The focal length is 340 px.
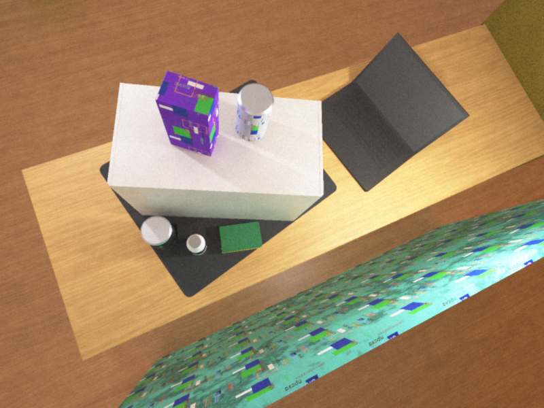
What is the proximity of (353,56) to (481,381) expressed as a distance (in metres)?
1.979

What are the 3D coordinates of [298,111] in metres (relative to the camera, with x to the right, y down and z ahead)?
(0.059, -0.206, 0.761)

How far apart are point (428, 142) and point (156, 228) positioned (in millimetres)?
842

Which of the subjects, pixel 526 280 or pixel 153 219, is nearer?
pixel 153 219

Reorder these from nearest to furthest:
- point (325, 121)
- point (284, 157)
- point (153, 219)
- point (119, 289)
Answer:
point (284, 157) → point (153, 219) → point (119, 289) → point (325, 121)

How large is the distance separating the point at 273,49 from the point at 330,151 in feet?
4.130

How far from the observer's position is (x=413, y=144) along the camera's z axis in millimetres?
1091

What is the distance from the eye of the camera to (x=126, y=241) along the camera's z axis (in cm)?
92.7

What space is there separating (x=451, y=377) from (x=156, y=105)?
1.932 m

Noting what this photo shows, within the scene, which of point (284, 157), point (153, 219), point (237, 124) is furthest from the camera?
point (153, 219)

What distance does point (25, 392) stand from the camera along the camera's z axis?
1482 mm

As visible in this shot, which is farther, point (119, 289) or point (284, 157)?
point (119, 289)

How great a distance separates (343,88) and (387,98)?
0.476ft

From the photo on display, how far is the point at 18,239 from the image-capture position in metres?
1.615

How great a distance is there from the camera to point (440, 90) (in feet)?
3.231

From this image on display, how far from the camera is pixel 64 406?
4.893 feet

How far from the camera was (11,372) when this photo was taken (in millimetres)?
1491

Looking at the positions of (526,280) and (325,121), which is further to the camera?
(526,280)

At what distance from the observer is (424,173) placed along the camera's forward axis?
1.110m

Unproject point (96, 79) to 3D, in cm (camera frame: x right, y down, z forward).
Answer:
(-95.3, -67.5, 185.1)

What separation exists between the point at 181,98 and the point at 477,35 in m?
1.264

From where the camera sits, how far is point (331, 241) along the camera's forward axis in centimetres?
101.2

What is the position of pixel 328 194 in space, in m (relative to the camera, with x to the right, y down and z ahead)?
(0.174, -0.030, 1.044)
